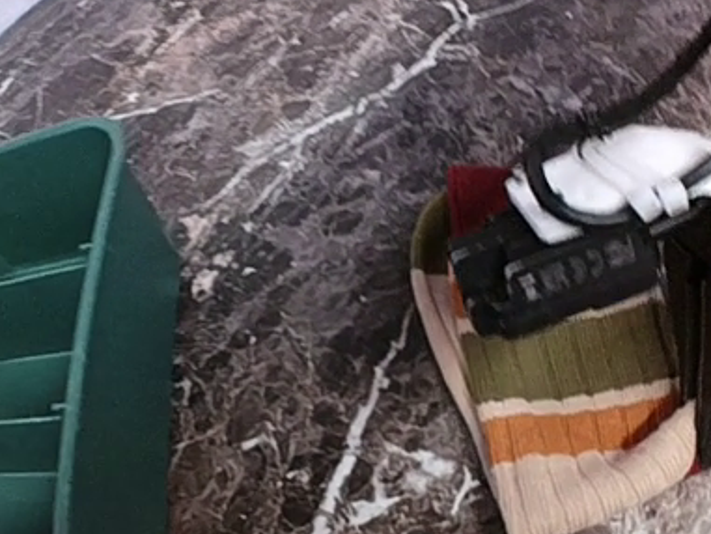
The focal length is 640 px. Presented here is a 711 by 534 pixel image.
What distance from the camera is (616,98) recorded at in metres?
0.31

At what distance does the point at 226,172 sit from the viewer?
1.078 ft

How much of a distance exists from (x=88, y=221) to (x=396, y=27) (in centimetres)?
20.7

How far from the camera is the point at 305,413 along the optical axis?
25.1 centimetres

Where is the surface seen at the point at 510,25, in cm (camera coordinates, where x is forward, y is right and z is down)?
(35.0, 8.8, -14.3)

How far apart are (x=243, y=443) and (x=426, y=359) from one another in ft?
0.27

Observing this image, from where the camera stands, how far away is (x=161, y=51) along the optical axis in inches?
15.89

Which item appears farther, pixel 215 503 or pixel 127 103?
pixel 127 103

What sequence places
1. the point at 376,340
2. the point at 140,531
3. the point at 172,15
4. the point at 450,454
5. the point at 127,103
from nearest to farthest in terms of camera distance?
the point at 140,531
the point at 450,454
the point at 376,340
the point at 127,103
the point at 172,15

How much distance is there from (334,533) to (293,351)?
0.257ft

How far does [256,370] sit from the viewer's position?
26.6 centimetres

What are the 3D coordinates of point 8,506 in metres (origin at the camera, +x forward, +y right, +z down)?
(0.251, -0.162, 0.106)

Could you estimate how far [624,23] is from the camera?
1.104ft

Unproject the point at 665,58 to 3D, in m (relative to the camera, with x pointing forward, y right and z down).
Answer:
(0.317, 0.170, -0.120)

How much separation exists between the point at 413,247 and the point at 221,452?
0.12 metres

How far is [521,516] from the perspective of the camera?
0.20 meters

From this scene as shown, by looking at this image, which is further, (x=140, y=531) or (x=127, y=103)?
(x=127, y=103)

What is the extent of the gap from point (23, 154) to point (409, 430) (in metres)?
0.20

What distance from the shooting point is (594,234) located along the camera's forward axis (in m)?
0.15

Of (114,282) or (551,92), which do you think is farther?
(551,92)

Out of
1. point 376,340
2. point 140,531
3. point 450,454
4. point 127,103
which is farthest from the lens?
point 127,103

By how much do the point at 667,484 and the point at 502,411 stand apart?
0.07 metres

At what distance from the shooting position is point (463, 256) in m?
0.15
